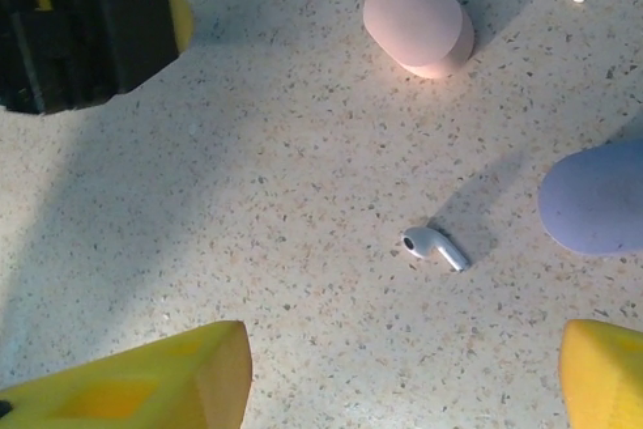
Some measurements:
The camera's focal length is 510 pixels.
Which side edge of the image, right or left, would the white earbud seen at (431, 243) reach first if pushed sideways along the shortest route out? right
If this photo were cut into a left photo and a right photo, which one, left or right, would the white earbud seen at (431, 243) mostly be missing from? left
